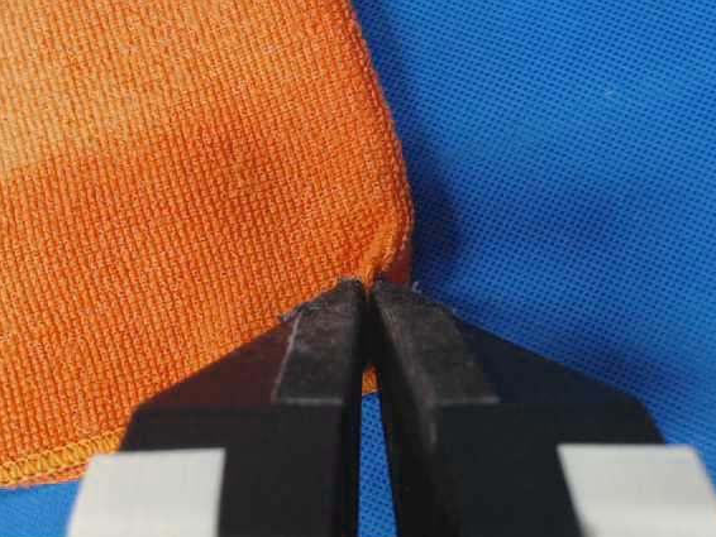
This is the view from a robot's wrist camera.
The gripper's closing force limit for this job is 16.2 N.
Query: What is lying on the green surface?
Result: The surface is blue, not green; an orange cloth lies on it.
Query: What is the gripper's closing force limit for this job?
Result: The closing force limit is 16.2 N.
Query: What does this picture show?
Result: A dark gripper is at the edge of an orange cloth lying on a blue woven surface.
Query: Estimate the distance between the camera and the spot at pixel [611, 336].
Result: 182 mm
Query: how far away is the towel @ [151, 172] from the camera in this shot
Result: 183 mm
Query: The spot at pixel [664, 113] is how far from the camera?
Result: 186 mm
